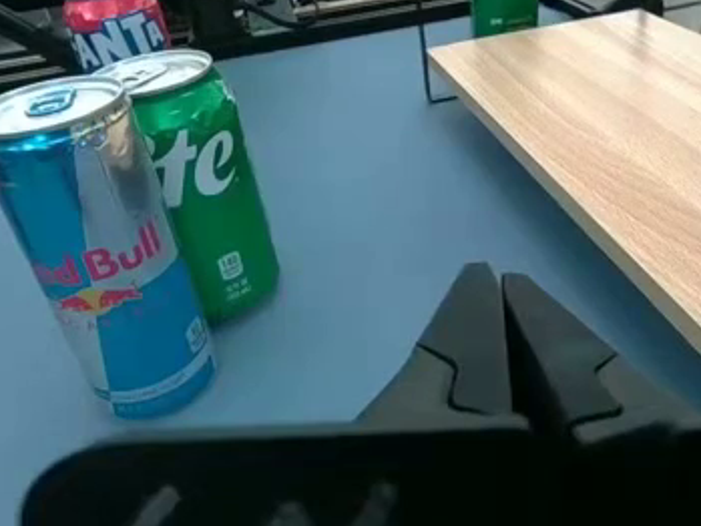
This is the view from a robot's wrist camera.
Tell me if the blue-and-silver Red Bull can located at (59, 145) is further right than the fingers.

No.

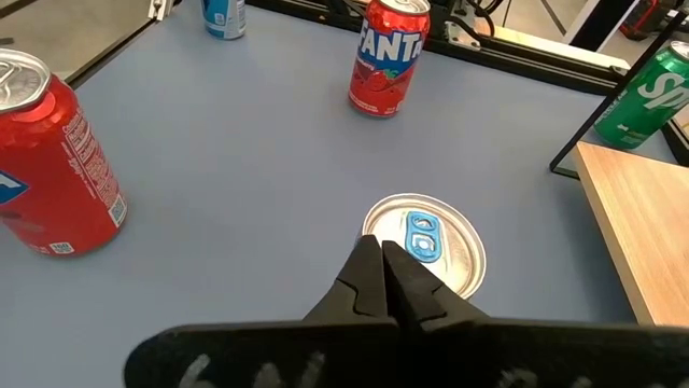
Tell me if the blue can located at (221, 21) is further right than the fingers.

No.

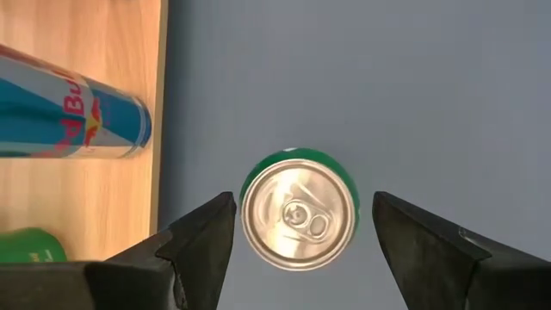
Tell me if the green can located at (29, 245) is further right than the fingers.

No.

